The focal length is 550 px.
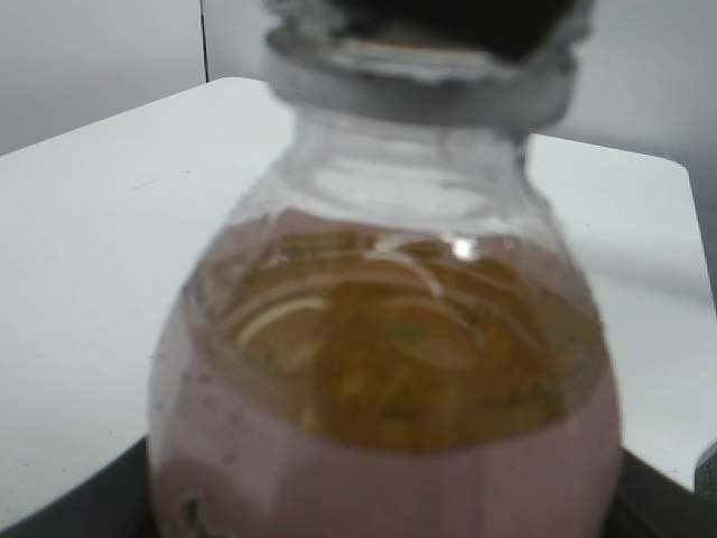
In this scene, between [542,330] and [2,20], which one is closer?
[542,330]

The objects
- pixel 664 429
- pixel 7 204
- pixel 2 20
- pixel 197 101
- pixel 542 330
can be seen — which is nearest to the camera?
pixel 664 429

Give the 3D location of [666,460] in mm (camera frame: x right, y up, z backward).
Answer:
(142, -96, -256)

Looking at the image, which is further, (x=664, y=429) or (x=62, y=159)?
(x=62, y=159)

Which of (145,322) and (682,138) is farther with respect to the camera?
(682,138)

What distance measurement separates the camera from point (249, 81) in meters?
0.742

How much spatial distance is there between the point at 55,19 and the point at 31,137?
123mm

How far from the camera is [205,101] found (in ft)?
2.156

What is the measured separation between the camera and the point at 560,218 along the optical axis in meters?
0.458

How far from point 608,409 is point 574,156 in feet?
1.174

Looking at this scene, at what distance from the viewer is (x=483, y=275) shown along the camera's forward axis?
381mm

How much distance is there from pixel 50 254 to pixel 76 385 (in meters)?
0.130

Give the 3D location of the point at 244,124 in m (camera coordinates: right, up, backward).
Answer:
(-0.123, 0.137, -0.601)

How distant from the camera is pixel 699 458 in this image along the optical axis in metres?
0.255

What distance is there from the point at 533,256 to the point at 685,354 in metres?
0.115

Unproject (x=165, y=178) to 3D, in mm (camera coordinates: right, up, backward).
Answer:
(-166, 62, -475)

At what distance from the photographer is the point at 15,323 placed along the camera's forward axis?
1.018 ft

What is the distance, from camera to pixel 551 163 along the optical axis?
1.832 ft

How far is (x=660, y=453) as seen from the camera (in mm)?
259

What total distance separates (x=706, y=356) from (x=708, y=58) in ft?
1.193

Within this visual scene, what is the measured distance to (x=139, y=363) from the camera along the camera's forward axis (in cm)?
29.0

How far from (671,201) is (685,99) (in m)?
0.141

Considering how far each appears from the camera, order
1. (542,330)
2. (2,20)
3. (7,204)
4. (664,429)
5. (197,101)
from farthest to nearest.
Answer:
1. (197,101)
2. (2,20)
3. (7,204)
4. (542,330)
5. (664,429)
